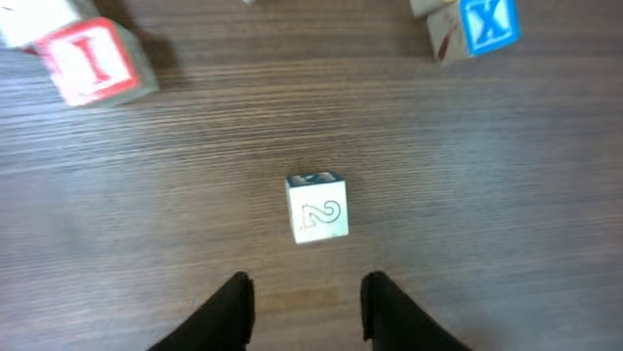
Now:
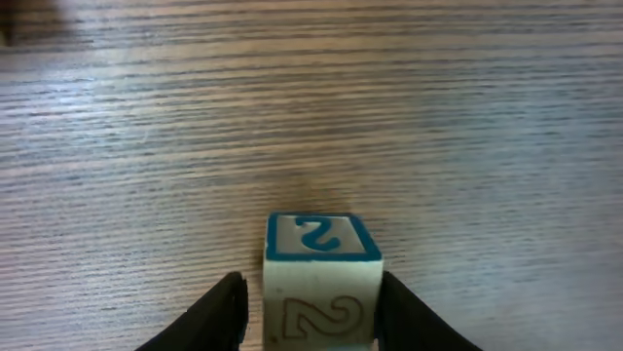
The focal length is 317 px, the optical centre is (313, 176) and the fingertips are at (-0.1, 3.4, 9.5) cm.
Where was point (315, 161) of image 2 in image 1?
[306, 145]
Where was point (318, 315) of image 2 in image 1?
[320, 212]
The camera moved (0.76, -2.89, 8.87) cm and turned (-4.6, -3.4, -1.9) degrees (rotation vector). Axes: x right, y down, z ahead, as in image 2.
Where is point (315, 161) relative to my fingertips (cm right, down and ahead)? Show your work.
Match in image 1: (306, 145)
Lens distortion: small
With the camera's turn undone = (306, 145) rotated by (4.6, 3.4, 1.9) degrees = (326, 119)
Shift in y = 119 - 161 = -42 px
Pixels from centre = 119 - 176 = -57 px
Depth = (focal length * move down - pixels from centre * move ahead) / shift = (317 * (-2.89) - (-57) * 8.87) / (-42) = (-916.13 - (-505.59)) / (-42) = -410.54 / (-42) = 9.8 cm
Right of the camera = (x - centre x) * depth / focal length = (315 - 313) * 9.8 / 317 = 0.1 cm
Down from the camera = (y - centre y) * depth / focal length = (161 - 176) * 9.8 / 317 = -0.5 cm
From the fingertips = (right, down, depth) - fingertips = (0.1, -0.5, 9.8) - (-0.1, 3.4, 9.5) = (0.2, -3.9, 0.3) cm
Between the fingers? no
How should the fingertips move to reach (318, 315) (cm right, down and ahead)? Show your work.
Match in image 1: (320, 212)
Lens distortion: small
With the camera's turn undone = (320, 212) rotated by (4.6, 3.4, 1.9) degrees = (338, 187)
Shift in y = 187 - 315 = -128 px
Pixels from centre = 187 - 176 = 11 px
Depth = (focal length * move down - pixels from centre * move ahead) / shift = (317 * (-2.89) - 11 * 8.87) / (-128) = (-916.13 - 97.57) / (-128) = -1013.7 / (-128) = 7.9 cm
Right of the camera = (x - centre x) * depth / focal length = (318 - 313) * 7.9 / 317 = 0.1 cm
Down from the camera = (y - centre y) * depth / focal length = (315 - 176) * 7.9 / 317 = 3.5 cm
From the fingertips = (right, down, depth) - fingertips = (0.1, 3.5, 7.9) - (-0.1, 3.4, 9.5) = (0.2, 0.1, -1.6) cm
Between the fingers? yes
